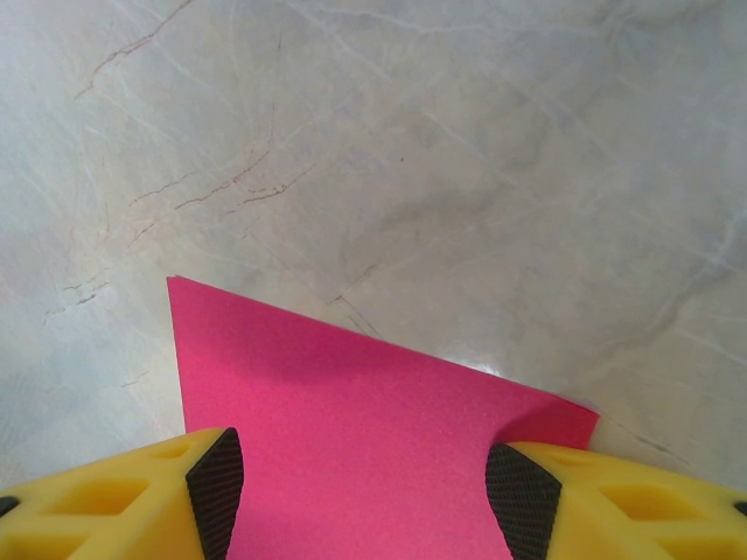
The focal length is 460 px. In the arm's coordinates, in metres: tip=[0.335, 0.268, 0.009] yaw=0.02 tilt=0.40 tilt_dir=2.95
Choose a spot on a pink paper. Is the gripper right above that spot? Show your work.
Pink paper: at (367, 434)
Where the gripper would land: (386, 434)
Offset right in the image ≈ -0.005 m
Offset up in the image ≈ -0.002 m
Image right, in the arm's axes = (cos(yaw), sin(yaw)) = (cos(0.02), sin(0.02)) = (1.000, 0.020)
Image up, in the arm's axes = (-sin(yaw), cos(yaw)) = (-0.020, 1.000)
Move = offset right * image right + offset up * image up = -0.005 * (1.000, 0.020) + (-0.002) * (-0.020, 1.000) = (-0.005, -0.002) m
New position = tip + move = (0.335, 0.268) + (-0.005, -0.002) = (0.330, 0.266) m
Distance to move = sqrt((-0.005)^2 + (-0.002)^2) = 0.005 m
Lined up (within 0.02 m)? 0.005 < 0.02, so yes
